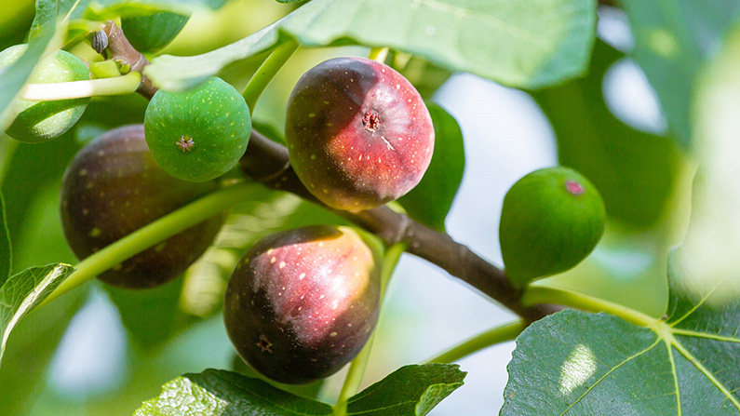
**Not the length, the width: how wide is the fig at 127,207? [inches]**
1.9 in.

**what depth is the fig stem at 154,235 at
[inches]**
13.3 in.

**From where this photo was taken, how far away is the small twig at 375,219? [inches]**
14.1 in.

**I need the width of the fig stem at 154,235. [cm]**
0.6 cm.

